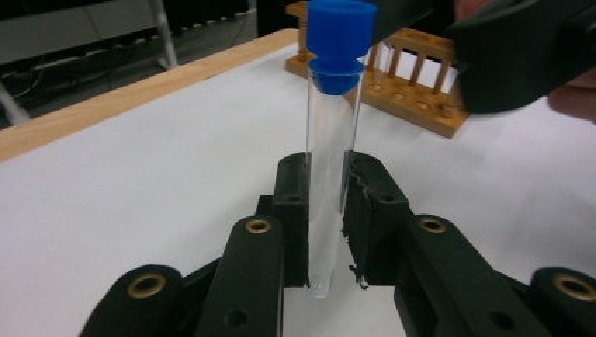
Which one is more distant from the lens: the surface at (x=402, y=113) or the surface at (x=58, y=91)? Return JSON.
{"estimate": "surface at (x=58, y=91)"}

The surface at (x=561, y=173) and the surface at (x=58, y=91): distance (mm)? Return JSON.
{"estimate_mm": 1962}

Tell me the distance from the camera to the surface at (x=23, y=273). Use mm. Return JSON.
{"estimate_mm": 203}

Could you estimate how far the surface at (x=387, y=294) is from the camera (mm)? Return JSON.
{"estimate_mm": 202}

